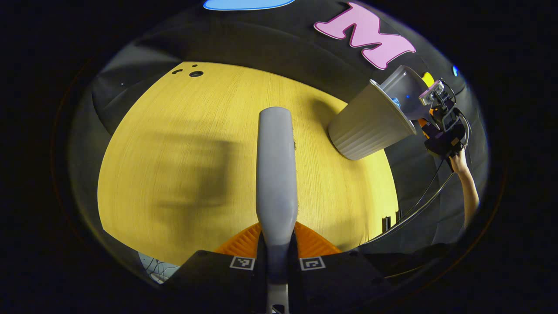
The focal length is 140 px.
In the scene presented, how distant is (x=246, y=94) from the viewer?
1.287ft

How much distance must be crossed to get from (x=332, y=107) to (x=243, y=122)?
1.415 ft

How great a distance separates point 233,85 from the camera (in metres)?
0.390

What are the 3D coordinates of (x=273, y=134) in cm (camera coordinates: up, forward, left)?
(2.5, 12.3, 0.4)

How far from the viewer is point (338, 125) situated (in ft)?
1.328

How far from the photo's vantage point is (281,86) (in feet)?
1.581

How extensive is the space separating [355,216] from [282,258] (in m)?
0.376

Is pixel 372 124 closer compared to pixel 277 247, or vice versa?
pixel 277 247

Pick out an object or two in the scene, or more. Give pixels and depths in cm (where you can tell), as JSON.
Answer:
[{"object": "tilted dustpan", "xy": [403, 89]}, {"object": "desk", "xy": [183, 143], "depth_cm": 25.8}, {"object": "broom", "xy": [276, 170], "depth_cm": 11.1}, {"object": "bin", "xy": [368, 126], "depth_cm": 31.0}]

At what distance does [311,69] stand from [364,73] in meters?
0.244

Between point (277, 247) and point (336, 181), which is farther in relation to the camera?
point (336, 181)

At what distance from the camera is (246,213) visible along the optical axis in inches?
9.96

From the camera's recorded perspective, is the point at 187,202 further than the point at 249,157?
No

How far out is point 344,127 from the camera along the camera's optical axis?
384 mm

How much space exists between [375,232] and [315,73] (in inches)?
30.54

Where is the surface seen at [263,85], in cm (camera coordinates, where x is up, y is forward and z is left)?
(30.7, 44.5, 5.3)

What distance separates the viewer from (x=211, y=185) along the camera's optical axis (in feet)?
0.825

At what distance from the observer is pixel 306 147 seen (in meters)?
0.388
